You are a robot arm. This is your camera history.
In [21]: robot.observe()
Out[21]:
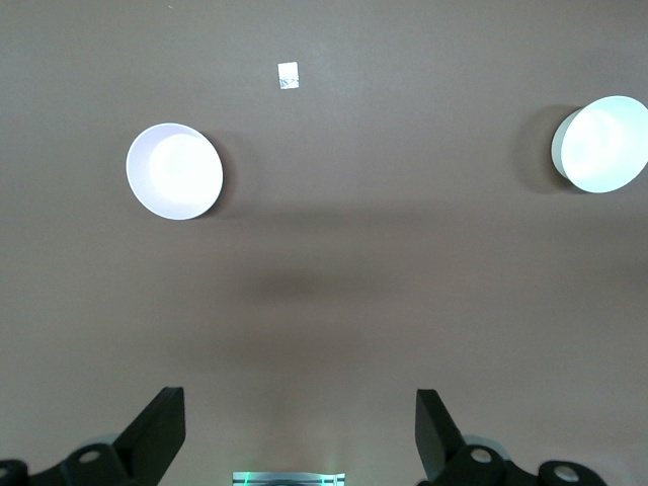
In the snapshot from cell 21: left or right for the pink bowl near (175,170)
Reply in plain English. Aligning the TCP with the pink bowl near (175,170) requires a shift to the left.
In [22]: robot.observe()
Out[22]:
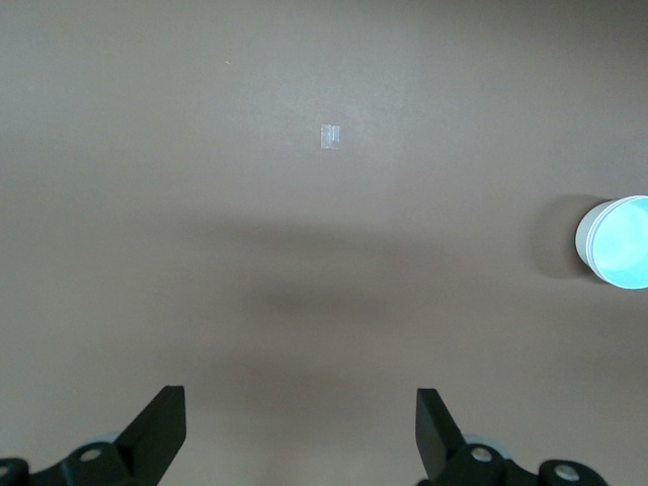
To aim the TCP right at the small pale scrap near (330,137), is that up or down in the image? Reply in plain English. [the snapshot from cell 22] To face the small pale scrap near (330,137) head-on, the arm should shift in its camera frame up.
